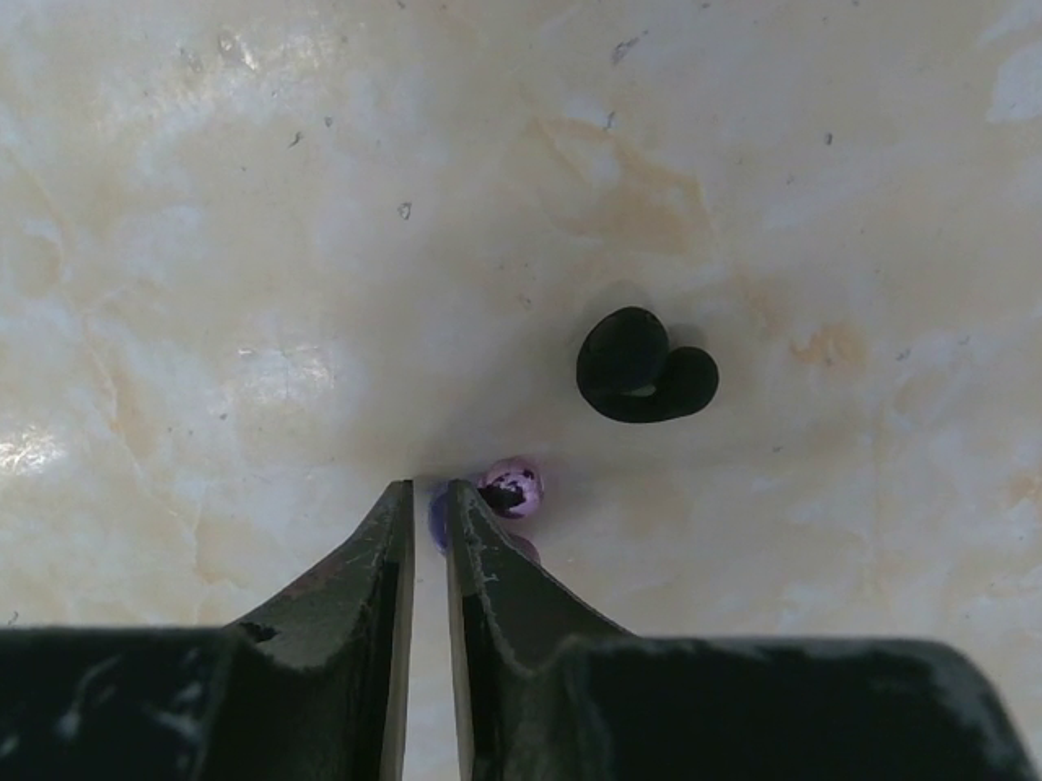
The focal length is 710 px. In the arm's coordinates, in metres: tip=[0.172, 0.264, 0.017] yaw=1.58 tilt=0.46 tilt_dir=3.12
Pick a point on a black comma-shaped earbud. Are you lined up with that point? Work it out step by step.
Black comma-shaped earbud: pixel (648, 383)
Where the gripper would land: (431, 479)
Error right in the picture ≈ 0.042 m
Error up in the picture ≈ 0.026 m
Picture right, in the arm's axes = (cos(yaw), sin(yaw)) = (cos(1.58), sin(1.58)) = (-0.009, 1.000)
Picture up, in the arm's axes = (-sin(yaw), cos(yaw)) = (-1.000, -0.009)
Move = error right * picture right + error up * picture up = 0.042 * (-0.009, 1.000) + 0.026 * (-1.000, -0.009) = (-0.026, 0.042) m
Goal = tip + move = (0.172, 0.264) + (-0.026, 0.042) = (0.146, 0.306) m
Length of the move = sqrt((-0.026)^2 + 0.042^2) = 0.049 m
Lined up (within 0.02 m)? 0.049 >= 0.02, so no
